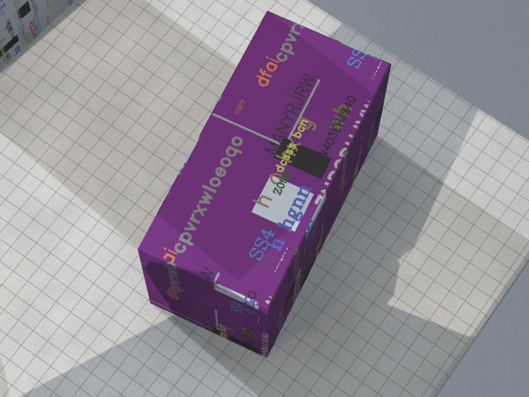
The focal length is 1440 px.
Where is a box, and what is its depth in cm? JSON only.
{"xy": [264, 183], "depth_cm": 59.8}
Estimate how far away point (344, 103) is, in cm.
61.1
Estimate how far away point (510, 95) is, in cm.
170.7
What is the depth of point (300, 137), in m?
0.605
